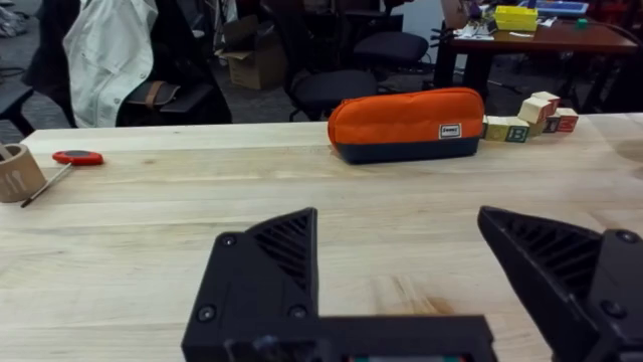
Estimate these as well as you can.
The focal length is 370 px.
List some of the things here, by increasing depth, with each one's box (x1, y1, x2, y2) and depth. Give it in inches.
- brown wooden desk: [0, 115, 643, 362]; 15.7 in
- wooden cup: [0, 144, 46, 203]; 19.0 in
- orange pencil case: [329, 87, 484, 163]; 21.0 in
- red screwdriver: [21, 150, 103, 208]; 22.0 in
- wooden alphabet block: [518, 98, 551, 124]; 22.7 in
- wooden alphabet block: [505, 117, 529, 143]; 22.9 in
- wooden alphabet block: [531, 92, 560, 117]; 23.1 in
- wooden alphabet block: [485, 116, 509, 142]; 23.1 in
- wooden alphabet block: [527, 122, 546, 138]; 23.5 in
- wooden alphabet block: [558, 108, 579, 133]; 23.8 in
- wooden alphabet block: [543, 112, 561, 133]; 24.0 in
- white jacket: [63, 0, 158, 128]; 41.1 in
- black office chair: [23, 0, 231, 127]; 44.1 in
- brown wooden desk: [434, 0, 638, 90]; 60.8 in
- yellow box: [494, 6, 538, 31]; 62.7 in
- black office chair: [261, 0, 378, 122]; 63.9 in
- black office chair: [336, 0, 429, 68]; 84.9 in
- cardboard box: [215, 15, 287, 89]; 101.8 in

